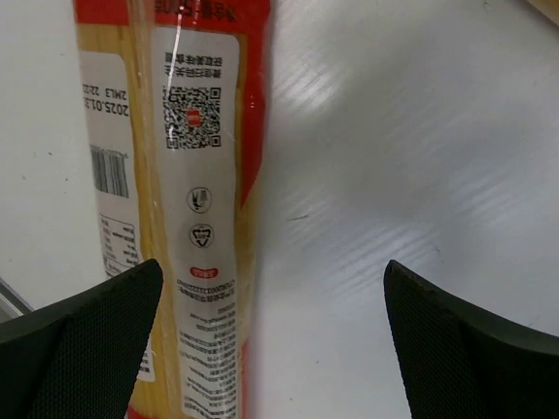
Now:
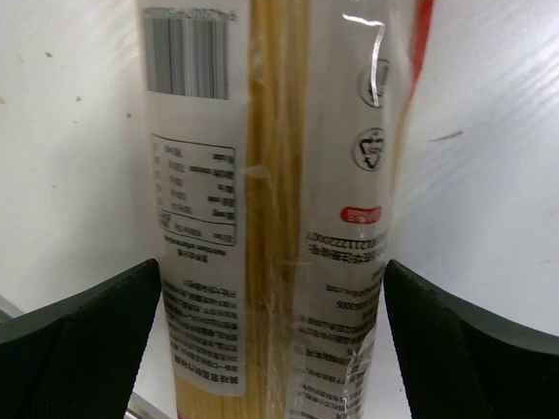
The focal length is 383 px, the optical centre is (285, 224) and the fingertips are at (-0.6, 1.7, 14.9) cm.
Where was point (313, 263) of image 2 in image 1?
[182, 298]
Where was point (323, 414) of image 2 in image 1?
[202, 401]
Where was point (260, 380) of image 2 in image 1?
[162, 372]
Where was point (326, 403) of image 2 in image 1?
[202, 394]
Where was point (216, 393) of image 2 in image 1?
[138, 378]
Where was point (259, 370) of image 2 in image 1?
[161, 364]
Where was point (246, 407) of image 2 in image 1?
[156, 390]
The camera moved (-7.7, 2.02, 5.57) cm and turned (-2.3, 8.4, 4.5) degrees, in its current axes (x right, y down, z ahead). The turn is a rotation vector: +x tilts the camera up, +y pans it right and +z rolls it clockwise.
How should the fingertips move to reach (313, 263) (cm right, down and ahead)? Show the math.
In image 1: (182, 298)
Lens distortion: small
Corrected for the turn = (182, 298) rotated by (2.3, -8.4, -4.5) degrees = (126, 296)
Disparity in x = 126 - 313 = -187 px
Pixels from centre = 126 - 285 = -159 px
Depth = (focal length × move right - pixels from centre × move ahead) / disparity = (383 × (-7.7) - (-159) × 5.57) / (-187) = (-2949.1 - (-885.63)) / (-187) = -2063.47 / (-187) = 11.0 cm
Right of the camera = (x - centre x) × depth / focal length = (313 - 285) × 11.0 / 383 = 0.8 cm
Down from the camera = (y - centre y) × depth / focal length = (263 - 224) × 11.0 / 383 = 1.1 cm
Offset = (right, down, depth) - fingertips = (0.8, 1.1, 11.0) - (-0.6, 1.7, 14.9) = (1.4, -0.6, -3.9) cm
Between the fingers? no
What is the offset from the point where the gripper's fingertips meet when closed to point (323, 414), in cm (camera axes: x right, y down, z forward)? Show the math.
In image 1: (202, 401)
Lens distortion: small
Corrected for the turn = (202, 401) rotated by (2.3, -8.4, -4.5) degrees = (157, 398)
Disparity in x = 157 - 323 = -166 px
Pixels from centre = 157 - 285 = -128 px
Depth = (focal length × move right - pixels from centre × move ahead) / disparity = (383 × (-7.7) - (-128) × 5.57) / (-166) = (-2949.1 - (-712.96)) / (-166) = -2236.14 / (-166) = 13.5 cm
Right of the camera = (x - centre x) × depth / focal length = (323 - 285) × 13.5 / 383 = 1.3 cm
Down from the camera = (y - centre y) × depth / focal length = (414 - 224) × 13.5 / 383 = 6.7 cm
Offset = (right, down, depth) - fingertips = (1.3, 6.7, 13.5) - (-0.6, 1.7, 14.9) = (1.9, 5.0, -1.4) cm
Between the fingers? no
